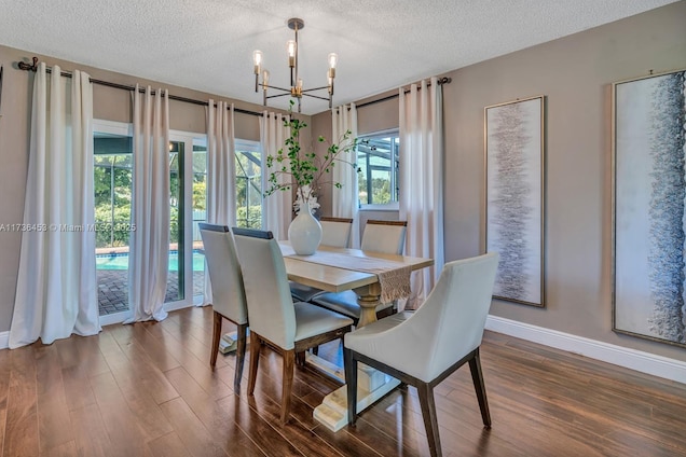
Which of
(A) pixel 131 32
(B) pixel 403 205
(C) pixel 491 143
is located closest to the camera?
(A) pixel 131 32

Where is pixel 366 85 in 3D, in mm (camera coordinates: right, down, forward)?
(263, -1617, 3799)

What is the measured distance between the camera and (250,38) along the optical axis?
105 inches

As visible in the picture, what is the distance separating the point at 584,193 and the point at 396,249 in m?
1.54

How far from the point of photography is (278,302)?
1.81 metres

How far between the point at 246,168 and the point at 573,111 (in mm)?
3546

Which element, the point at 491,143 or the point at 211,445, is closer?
the point at 211,445

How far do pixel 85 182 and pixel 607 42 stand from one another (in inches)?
178

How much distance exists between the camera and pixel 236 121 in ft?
13.9

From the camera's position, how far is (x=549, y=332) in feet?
9.29

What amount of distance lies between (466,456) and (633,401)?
4.10 ft

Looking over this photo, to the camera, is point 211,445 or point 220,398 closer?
point 211,445

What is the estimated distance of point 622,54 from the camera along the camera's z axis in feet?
8.03

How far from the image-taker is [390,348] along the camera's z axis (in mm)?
1561

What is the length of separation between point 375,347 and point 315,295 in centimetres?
104

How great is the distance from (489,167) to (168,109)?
3382 mm

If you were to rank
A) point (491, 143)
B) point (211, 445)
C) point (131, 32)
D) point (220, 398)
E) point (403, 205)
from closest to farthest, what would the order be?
1. point (211, 445)
2. point (220, 398)
3. point (131, 32)
4. point (491, 143)
5. point (403, 205)

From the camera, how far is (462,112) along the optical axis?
3.36 metres

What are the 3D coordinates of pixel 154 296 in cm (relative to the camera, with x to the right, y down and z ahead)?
(-198, 72, 353)

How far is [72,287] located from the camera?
3096 millimetres

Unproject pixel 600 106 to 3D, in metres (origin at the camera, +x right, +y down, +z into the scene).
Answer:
(1.96, -0.93, 2.55)

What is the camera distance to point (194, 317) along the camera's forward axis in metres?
3.59

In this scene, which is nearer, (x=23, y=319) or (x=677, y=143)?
(x=677, y=143)
